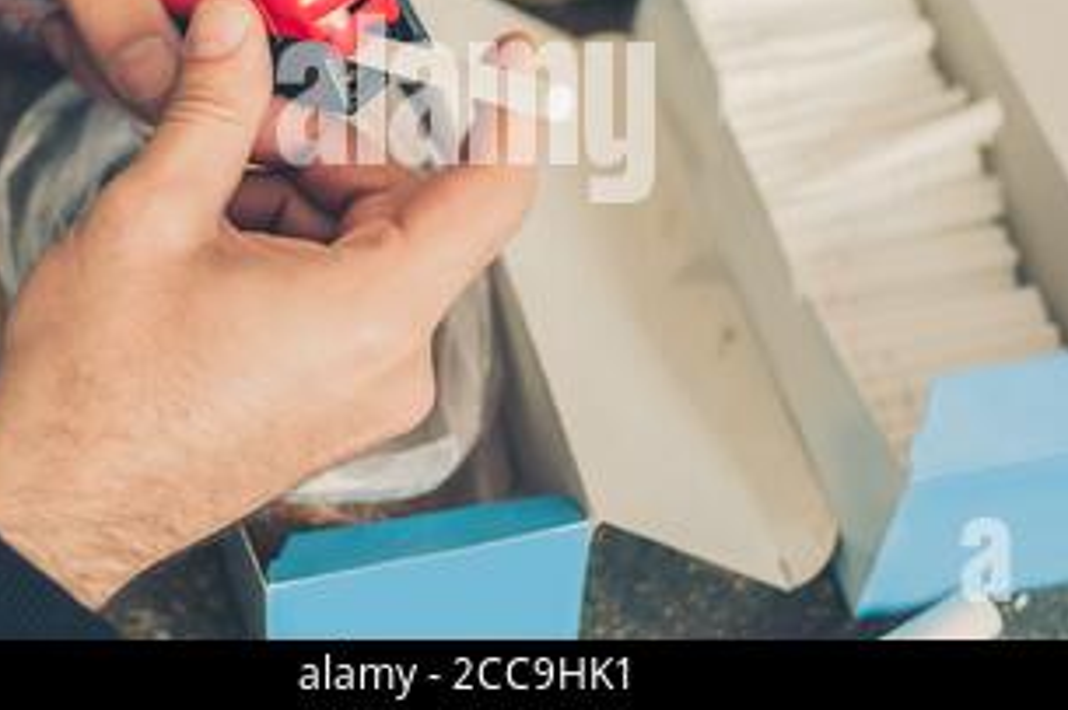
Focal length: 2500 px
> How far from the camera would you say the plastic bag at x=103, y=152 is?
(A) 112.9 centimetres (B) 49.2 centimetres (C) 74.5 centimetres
C
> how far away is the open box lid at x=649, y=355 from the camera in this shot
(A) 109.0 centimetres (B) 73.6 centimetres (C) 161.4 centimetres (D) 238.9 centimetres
B
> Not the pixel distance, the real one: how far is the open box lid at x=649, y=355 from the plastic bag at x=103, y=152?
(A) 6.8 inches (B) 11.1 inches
A
